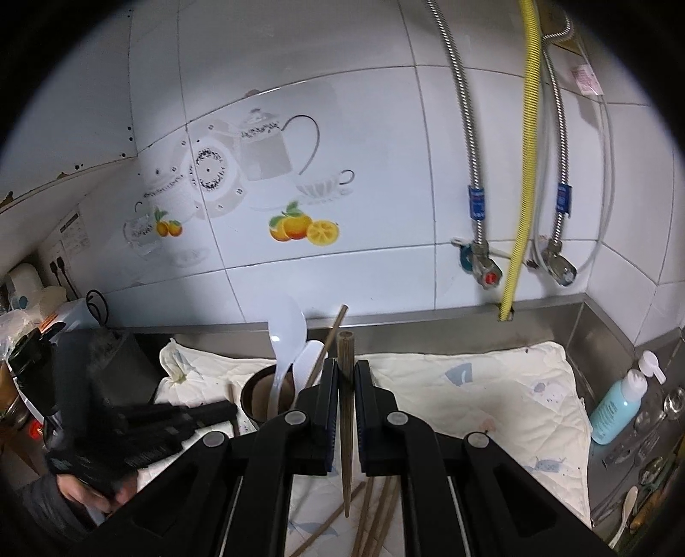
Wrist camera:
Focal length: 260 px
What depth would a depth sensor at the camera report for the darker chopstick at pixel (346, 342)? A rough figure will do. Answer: Seen from the camera, the darker chopstick at pixel (346, 342) lies at a depth of 118 mm.
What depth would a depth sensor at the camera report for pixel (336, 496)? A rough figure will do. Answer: Seen from the camera, pixel (336, 496) lies at a depth of 268 mm.
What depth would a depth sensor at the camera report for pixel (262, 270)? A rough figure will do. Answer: Seen from the camera, pixel (262, 270) lies at a depth of 399 mm.
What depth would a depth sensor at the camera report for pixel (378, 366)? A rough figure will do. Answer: Seen from the camera, pixel (378, 366) lies at a depth of 418 mm.
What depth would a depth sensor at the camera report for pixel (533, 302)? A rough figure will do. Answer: Seen from the camera, pixel (533, 302) lies at a depth of 364 mm.
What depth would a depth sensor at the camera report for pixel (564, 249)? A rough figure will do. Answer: Seen from the camera, pixel (564, 249) lies at a depth of 316 mm.
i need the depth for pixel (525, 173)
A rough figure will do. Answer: Relative to the camera, pixel (525, 173) sits at a depth of 240 mm.
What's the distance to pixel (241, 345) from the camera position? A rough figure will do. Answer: Along the camera's viewing axis, pixel (241, 345) is 452 mm out.
